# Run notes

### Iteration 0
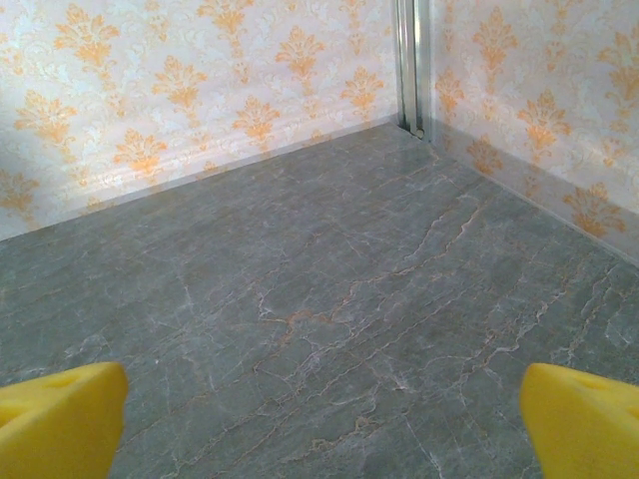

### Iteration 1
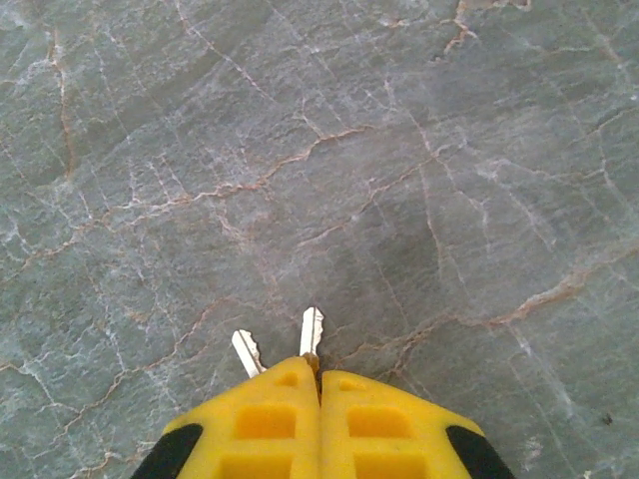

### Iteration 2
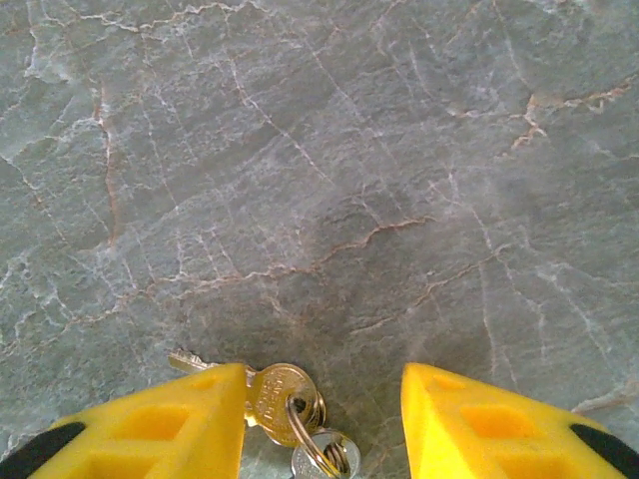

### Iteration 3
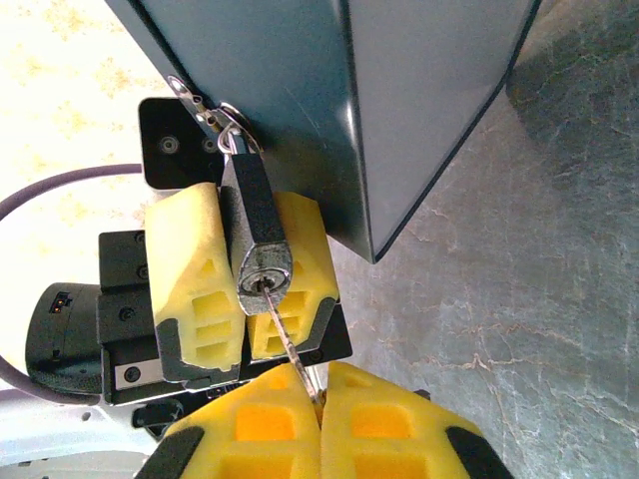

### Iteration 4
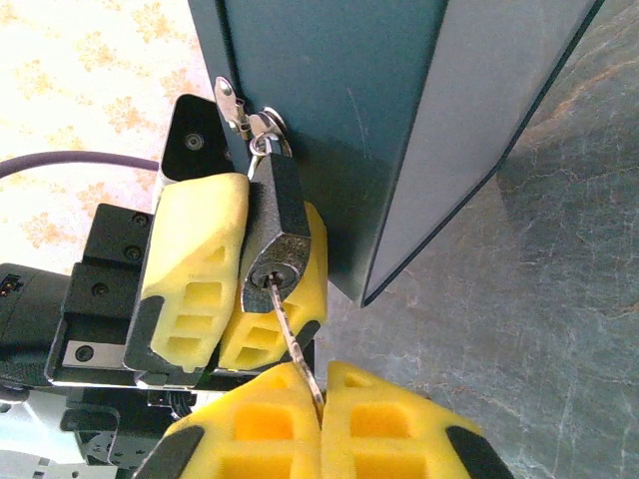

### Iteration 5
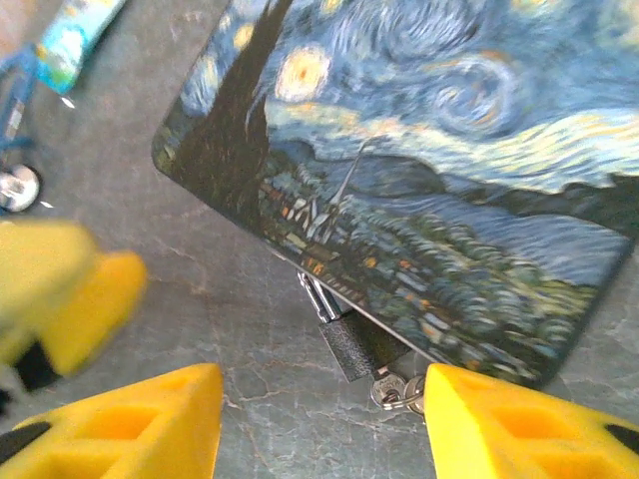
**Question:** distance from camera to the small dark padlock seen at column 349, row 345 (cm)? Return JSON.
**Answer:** {"result_cm": 17.7}

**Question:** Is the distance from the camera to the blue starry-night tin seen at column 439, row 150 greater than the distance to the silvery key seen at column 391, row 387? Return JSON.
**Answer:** {"result": false}

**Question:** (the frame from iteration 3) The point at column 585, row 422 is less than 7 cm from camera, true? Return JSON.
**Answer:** {"result": false}

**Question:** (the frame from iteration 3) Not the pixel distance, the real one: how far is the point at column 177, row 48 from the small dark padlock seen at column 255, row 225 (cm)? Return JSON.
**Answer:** {"result_cm": 5.9}

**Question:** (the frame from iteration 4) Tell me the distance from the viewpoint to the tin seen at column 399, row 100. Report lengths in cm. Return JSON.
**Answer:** {"result_cm": 7.7}

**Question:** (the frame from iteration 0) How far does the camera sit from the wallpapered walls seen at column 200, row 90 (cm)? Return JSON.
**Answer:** {"result_cm": 44.3}

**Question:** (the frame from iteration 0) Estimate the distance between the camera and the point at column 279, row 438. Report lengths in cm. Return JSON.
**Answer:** {"result_cm": 18.9}

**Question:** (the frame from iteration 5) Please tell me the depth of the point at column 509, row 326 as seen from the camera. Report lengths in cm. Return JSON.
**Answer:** {"result_cm": 9.5}

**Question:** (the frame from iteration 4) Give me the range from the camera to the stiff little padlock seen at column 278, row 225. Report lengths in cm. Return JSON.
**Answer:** {"result_cm": 8.6}

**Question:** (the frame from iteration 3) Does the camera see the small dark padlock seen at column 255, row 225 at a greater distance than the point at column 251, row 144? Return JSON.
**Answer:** {"result": false}

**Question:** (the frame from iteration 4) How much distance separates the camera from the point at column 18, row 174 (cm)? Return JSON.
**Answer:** {"result_cm": 57.4}

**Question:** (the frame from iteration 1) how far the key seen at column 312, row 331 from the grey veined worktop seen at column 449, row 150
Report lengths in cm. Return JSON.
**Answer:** {"result_cm": 5.5}

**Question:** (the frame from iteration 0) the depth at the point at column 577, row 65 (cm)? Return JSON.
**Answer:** {"result_cm": 29.9}

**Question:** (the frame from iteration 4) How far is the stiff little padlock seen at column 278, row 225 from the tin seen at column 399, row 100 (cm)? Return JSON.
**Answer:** {"result_cm": 3.6}

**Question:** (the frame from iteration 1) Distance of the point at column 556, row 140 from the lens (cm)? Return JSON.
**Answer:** {"result_cm": 8.9}

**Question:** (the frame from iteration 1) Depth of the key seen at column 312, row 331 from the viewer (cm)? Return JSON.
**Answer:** {"result_cm": 9.5}

